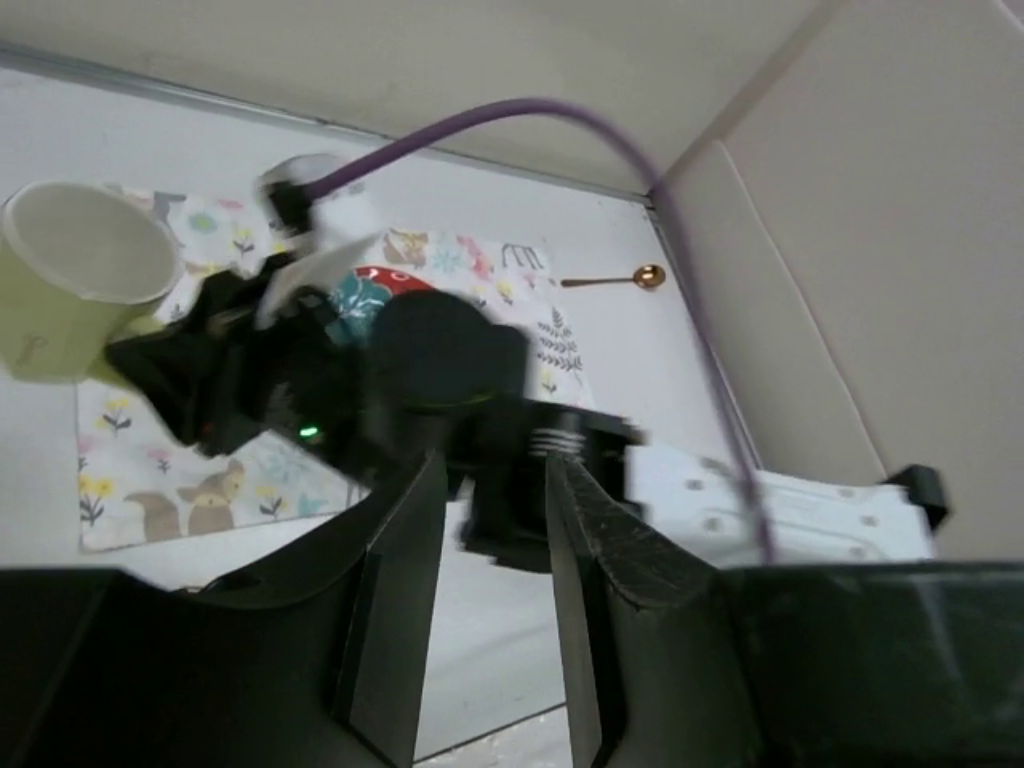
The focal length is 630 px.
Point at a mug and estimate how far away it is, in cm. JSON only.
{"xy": [90, 263], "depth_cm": 36.9}
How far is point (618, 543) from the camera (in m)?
0.088
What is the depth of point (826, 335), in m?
0.909
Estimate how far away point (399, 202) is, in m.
0.789
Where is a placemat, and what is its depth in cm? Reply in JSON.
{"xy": [148, 488], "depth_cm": 50.2}
